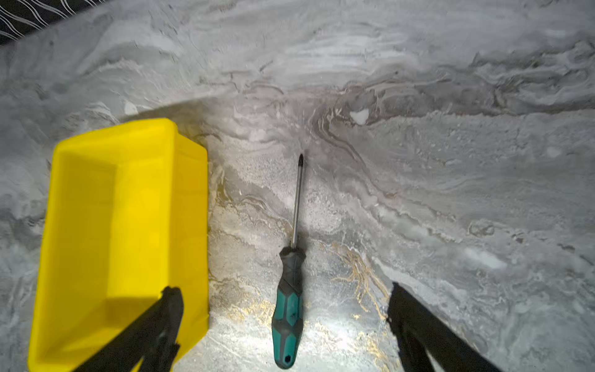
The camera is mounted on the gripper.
Q1. Moving the screwdriver at <288, 316> toward the bin at <125, 243>: is that a move to the left or to the right in this view?
A1. left

Q2. Keeping the thin metal shaft at <300, 161> where it is, which way must the bin at <125, 243> be moved to reach it, right or left?
A2. right

Q3. With the screwdriver at <288, 316> as the reference, is the bin at <125, 243> down or up on screen?
A3. up

Q4. From what you can see on screen, is the thin metal shaft at <300, 161> up or down from the bin at <125, 243>?
A4. up

